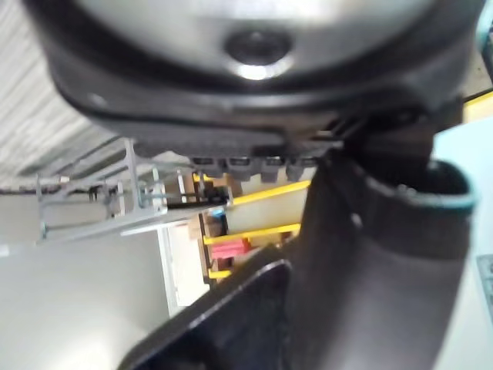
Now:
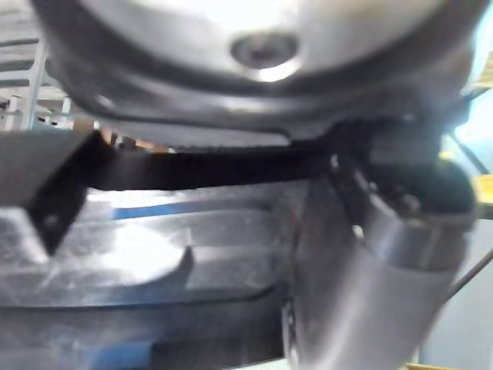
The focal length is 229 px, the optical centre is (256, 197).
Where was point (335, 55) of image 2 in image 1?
moved
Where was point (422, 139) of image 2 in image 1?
moved
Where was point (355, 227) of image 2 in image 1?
on the gripper
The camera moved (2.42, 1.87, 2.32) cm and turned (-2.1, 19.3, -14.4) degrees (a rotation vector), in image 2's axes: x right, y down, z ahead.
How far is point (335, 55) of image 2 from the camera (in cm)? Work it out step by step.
In image 1: it moved, so can't triangulate
Depth: about 4.5 cm
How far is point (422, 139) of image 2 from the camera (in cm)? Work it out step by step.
In image 1: it moved, so can't triangulate
Depth: about 5.0 cm
